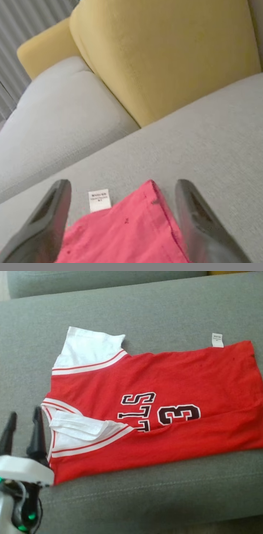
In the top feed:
Question: Checking: how far is the spot at (x=257, y=197) from the spot at (x=9, y=164) in centimeters? A rough figure will do. Write numbers in words.
Answer: sixty-seven centimetres

Question: From where this photo was taken, how far away is the spot at (x=259, y=167) in centimeters? A rough figure will do. Write numbers in words.
Answer: twenty-nine centimetres

Question: Would you say the spot at (x=257, y=197) or the spot at (x=105, y=124) is farther from the camera?
Answer: the spot at (x=105, y=124)

Question: From the camera's point of view, is the spot at (x=256, y=233) more than 11 centimetres away?
Answer: yes

Question: closest to cam between the spot at (x=28, y=251) and the spot at (x=9, y=164)?
Answer: the spot at (x=28, y=251)

Question: At what distance from the camera does the spot at (x=88, y=198) appear in centimeters? A rough figure will do. Write numbers in words.
Answer: thirty-six centimetres

